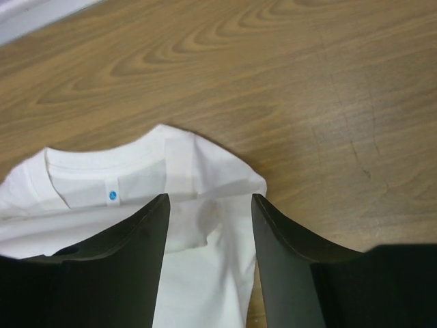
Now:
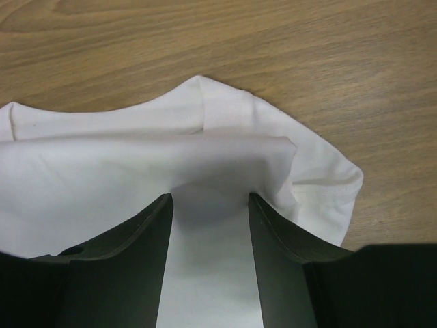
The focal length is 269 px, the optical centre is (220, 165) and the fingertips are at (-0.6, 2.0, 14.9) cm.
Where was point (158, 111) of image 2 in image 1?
[137, 148]
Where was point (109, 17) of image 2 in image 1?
[105, 90]
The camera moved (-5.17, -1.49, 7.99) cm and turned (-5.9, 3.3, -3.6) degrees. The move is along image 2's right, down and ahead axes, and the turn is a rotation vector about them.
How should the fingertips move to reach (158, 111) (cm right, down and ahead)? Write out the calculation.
Same point in image 1: (137, 148)
Lens distortion: small
Corrected for the turn = (137, 148) rotated by (5.9, -3.3, 3.6) degrees = (121, 113)
Parallax in x = 121 − 158 = -37 px
Pixels from centre = 121 − 220 = -99 px
Depth = (focal length × move right − pixels from centre × move ahead) / parallax = (269 × (-5.17) − (-99) × 7.99) / (-37) = (-1390.73 − (-791.01)) / (-37) = -599.72 / (-37) = 16.2 cm
Right of the camera = (x − centre x) × depth / focal length = (158 − 220) × 16.2 / 269 = -3.7 cm
Down from the camera = (y − centre y) × depth / focal length = (111 − 165) × 16.2 / 269 = -3.3 cm
Offset = (right, down, depth) − fingertips = (-3.7, -3.3, 16.2) − (-0.6, 2.0, 14.9) = (-3.1, -5.3, 1.3) cm
Between the fingers? no
